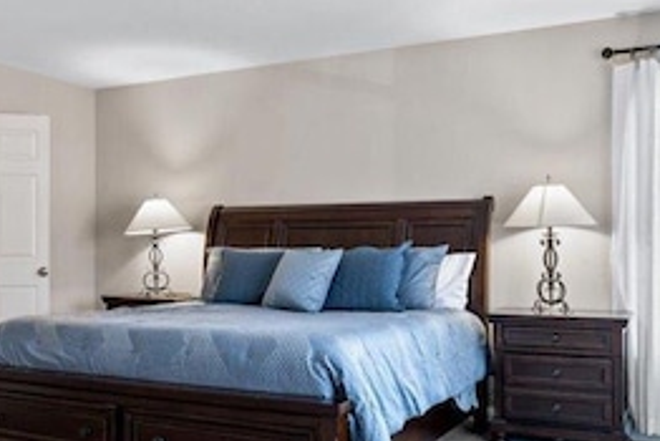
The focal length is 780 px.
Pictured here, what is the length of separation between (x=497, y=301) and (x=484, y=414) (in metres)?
0.75

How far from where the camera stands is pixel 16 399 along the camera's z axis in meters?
3.50

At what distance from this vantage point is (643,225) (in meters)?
4.50

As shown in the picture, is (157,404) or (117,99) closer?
(157,404)

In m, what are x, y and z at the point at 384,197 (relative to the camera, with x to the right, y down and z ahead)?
(0.35, -0.15, 5.34)

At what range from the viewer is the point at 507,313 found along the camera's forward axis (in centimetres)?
442

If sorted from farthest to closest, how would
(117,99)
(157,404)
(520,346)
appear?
(117,99)
(520,346)
(157,404)

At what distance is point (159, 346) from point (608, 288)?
2.78 metres

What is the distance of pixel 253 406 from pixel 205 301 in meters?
1.95

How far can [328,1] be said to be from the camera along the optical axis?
437 centimetres

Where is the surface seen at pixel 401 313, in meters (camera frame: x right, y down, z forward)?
(0.37, 0.50, 4.18)

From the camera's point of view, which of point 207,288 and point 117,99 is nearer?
point 207,288

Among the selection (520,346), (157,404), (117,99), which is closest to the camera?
(157,404)

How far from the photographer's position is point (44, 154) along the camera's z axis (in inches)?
226

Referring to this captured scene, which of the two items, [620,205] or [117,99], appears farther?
[117,99]

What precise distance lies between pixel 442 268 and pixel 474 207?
1.62 ft

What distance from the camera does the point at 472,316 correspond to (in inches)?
183

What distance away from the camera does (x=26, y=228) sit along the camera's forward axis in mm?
5666

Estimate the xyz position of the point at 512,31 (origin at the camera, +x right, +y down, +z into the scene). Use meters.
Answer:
(1.11, -1.16, 4.99)

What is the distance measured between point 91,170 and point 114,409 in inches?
143

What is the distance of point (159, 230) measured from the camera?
19.0ft

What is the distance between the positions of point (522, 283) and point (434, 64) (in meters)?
1.53

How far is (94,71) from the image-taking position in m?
5.92
